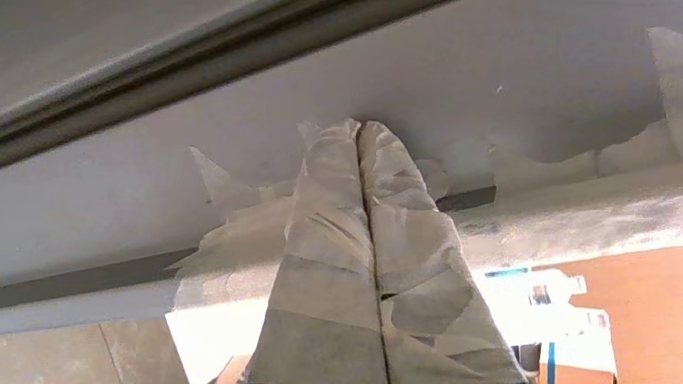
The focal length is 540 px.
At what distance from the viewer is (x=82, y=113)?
0.641 feet

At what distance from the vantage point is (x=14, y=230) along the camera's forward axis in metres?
0.235

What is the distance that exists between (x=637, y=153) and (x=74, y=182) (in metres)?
0.192

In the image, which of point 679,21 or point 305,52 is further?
point 305,52

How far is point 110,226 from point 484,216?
0.148m

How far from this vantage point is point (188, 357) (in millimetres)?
1532

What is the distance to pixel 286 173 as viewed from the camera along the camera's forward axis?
176 millimetres

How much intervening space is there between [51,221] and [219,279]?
0.096m

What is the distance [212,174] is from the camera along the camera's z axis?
18.5 cm

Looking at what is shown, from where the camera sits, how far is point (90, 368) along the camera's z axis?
4.065 feet

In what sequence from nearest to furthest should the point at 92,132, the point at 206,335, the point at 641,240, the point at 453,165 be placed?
the point at 641,240 → the point at 453,165 → the point at 92,132 → the point at 206,335

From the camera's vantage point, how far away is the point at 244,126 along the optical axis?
0.173 metres

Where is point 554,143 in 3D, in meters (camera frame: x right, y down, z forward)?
(0.054, -0.013, 0.143)

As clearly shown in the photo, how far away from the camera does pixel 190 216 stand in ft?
0.648

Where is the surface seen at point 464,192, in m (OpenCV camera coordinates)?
(0.034, 0.000, 0.157)

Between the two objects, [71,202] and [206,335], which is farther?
[206,335]

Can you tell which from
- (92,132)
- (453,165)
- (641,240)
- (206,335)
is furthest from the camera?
(206,335)

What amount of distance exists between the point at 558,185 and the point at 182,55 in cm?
11.5

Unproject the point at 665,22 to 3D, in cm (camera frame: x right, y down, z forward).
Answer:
(7.3, -3.8, 12.5)

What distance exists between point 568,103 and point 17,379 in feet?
4.128

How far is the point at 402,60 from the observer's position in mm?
147

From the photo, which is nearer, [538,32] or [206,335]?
[538,32]
